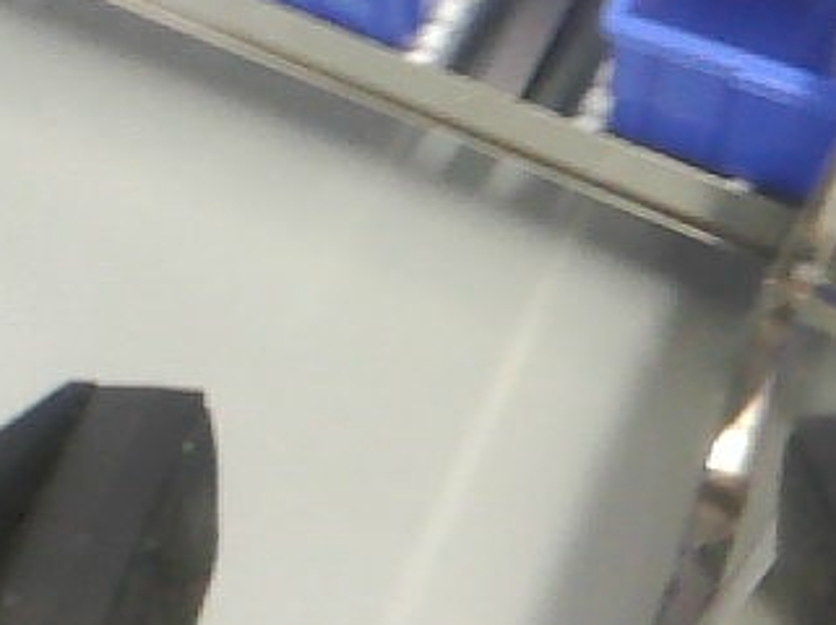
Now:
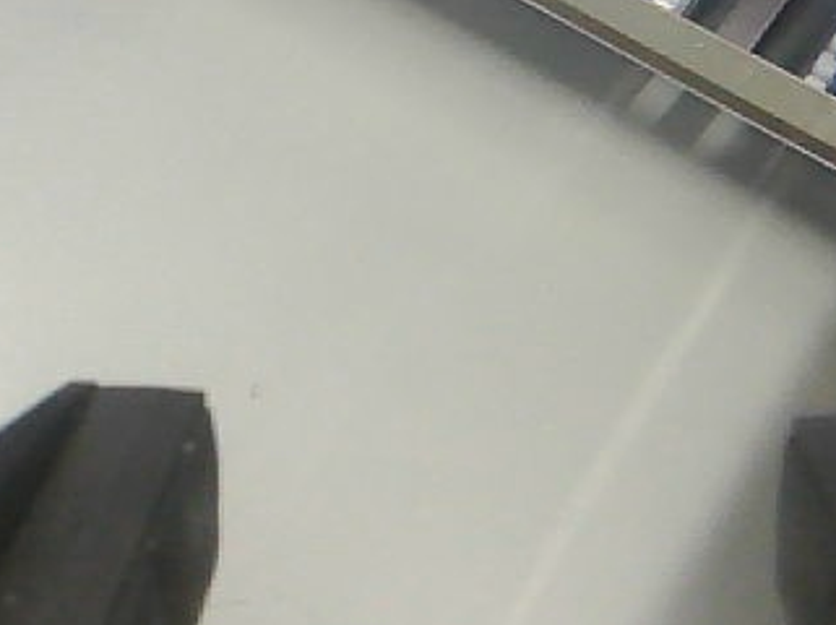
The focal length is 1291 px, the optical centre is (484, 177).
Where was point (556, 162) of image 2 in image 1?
[338, 231]
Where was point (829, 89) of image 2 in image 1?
[604, 128]
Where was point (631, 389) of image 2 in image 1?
[442, 470]
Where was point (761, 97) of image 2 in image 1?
[538, 142]
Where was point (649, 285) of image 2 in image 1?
[451, 351]
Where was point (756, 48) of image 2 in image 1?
[528, 88]
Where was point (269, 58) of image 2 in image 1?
[7, 159]
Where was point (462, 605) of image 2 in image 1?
out of view
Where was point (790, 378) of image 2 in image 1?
[607, 429]
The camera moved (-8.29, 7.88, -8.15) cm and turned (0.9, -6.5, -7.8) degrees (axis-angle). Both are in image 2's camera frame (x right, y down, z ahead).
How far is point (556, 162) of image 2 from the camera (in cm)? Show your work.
Match in image 1: (338, 231)
Lens distortion: small
Without the rotation = (338, 231) rotated by (-0.9, 6.5, 7.8) degrees = (477, 241)
Disparity in x = 477 − 556 = -79 px
Pixels from centre = 477 − 484 = -7 px
Depth = (focal length × move right − pixels from centre × move ahead) ÷ disparity = (1291 × (-8.29) − (-7) × (-8.15)) ÷ (-79) = (-10702.39 − 57.05) ÷ (-79) = -10759.44 ÷ (-79) = 136.2 cm
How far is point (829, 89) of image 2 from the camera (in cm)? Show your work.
Match in image 1: (604, 128)
Lens distortion: small
Without the rotation = (604, 128) rotated by (-0.9, 6.5, 7.8) degrees = (758, 175)
Disparity in y = 175 − 89 = 86 px
Pixels from centre = 175 − 177 = -2 px
Depth = (focal length × move down − pixels from centre × move ahead) ÷ disparity = (1291 × 7.88 − (-2) × (-8.15)) ÷ 86 = (10173.08 − 16.3) ÷ 86 = 10156.78 ÷ 86 = 118.1 cm
